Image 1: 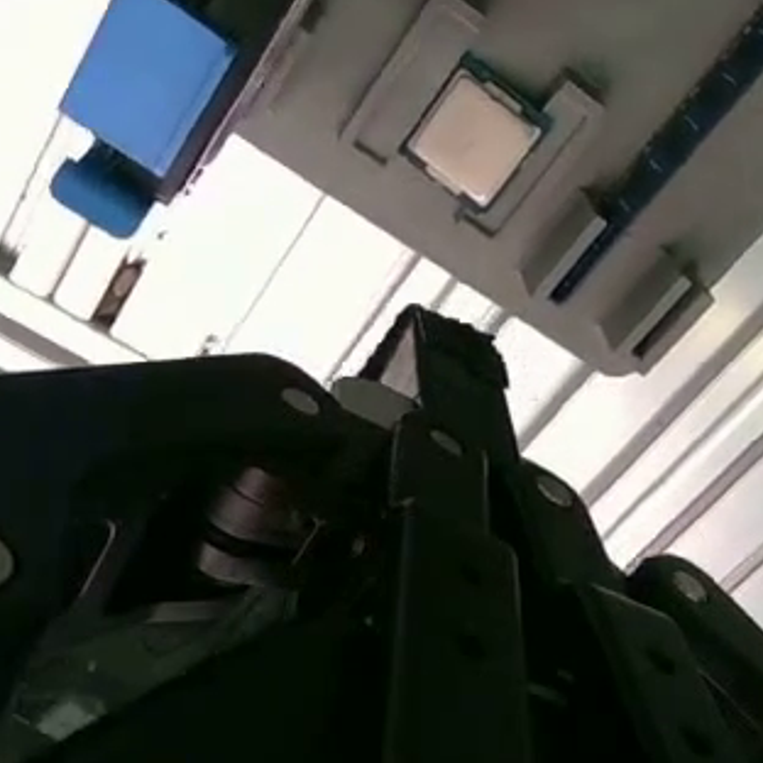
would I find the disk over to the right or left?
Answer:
left
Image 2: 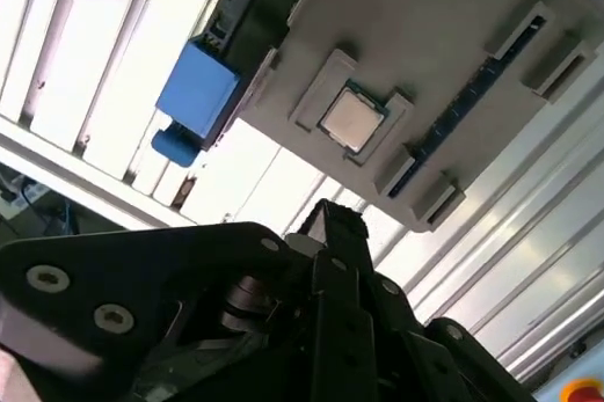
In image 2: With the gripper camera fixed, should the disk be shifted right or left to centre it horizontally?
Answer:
right
